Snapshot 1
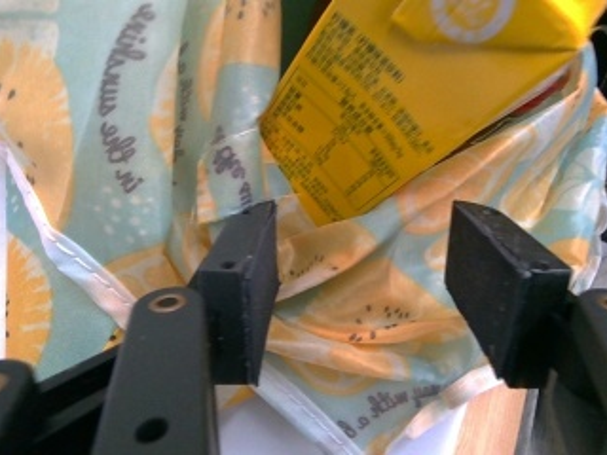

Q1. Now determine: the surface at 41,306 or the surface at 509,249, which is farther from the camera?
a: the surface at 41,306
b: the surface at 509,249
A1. a

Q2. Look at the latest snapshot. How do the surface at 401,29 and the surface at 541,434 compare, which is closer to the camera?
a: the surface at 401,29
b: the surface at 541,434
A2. a

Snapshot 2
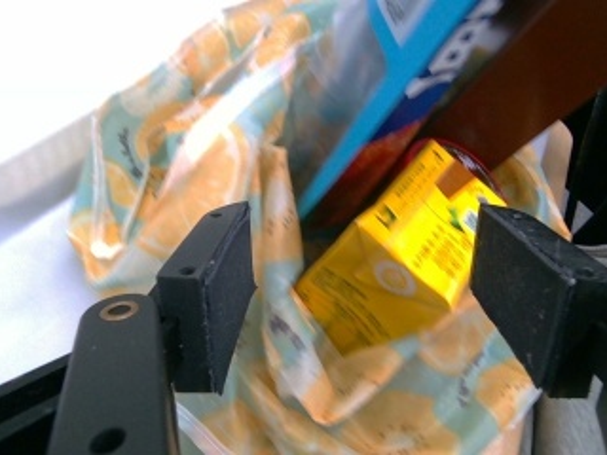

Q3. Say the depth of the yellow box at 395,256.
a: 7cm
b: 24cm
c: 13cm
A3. c

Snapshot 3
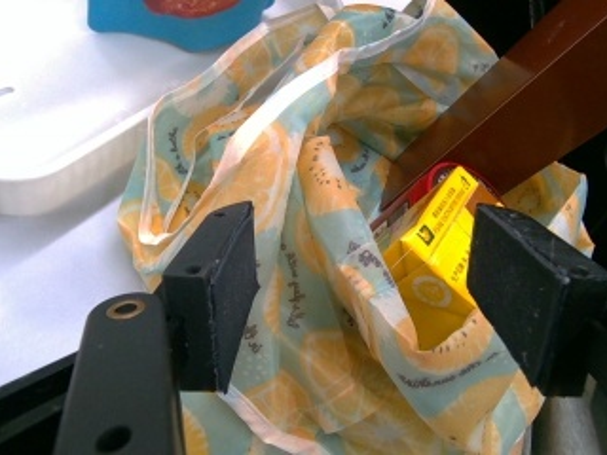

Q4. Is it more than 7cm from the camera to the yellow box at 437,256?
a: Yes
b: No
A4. a

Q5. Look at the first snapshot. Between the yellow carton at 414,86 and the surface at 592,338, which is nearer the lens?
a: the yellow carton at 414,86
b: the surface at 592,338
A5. b

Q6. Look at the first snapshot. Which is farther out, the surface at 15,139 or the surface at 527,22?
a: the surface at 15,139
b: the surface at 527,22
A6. a

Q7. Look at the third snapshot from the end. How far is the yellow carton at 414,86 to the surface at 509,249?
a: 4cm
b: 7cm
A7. a

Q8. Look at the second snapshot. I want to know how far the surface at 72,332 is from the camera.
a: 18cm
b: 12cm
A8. a

